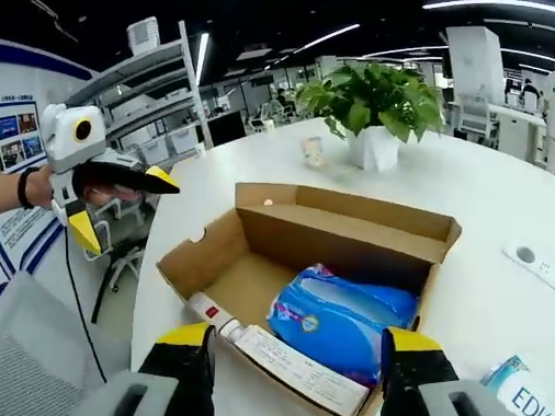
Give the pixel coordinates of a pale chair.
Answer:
(29, 356)

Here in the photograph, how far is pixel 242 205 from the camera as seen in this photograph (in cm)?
37.1

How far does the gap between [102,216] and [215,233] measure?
2042mm

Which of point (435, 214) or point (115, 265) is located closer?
point (435, 214)

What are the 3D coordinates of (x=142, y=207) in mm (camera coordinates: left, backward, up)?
(1322, -1985, 24)

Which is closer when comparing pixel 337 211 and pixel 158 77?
pixel 337 211

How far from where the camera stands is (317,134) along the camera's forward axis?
46.27 inches

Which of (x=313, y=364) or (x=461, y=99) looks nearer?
(x=313, y=364)

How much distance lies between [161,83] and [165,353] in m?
3.592

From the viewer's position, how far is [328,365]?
162mm

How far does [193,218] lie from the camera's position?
22.80 inches

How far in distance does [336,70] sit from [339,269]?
453 mm

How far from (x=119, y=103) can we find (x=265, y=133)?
8.894 ft

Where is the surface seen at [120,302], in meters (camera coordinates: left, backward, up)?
(1.320, -1.471, -0.744)

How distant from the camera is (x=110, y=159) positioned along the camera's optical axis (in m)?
0.227

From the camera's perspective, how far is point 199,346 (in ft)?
0.253

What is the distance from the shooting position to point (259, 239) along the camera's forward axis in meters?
0.353

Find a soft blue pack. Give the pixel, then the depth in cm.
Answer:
(340, 318), 18.5 cm

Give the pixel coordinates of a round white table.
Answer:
[506,214]

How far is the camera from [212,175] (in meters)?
0.905

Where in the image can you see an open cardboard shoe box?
[347,227]

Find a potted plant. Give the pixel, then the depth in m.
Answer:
(374, 104), 0.471 m

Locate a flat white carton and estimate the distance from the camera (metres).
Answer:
[292,370], 0.141 metres
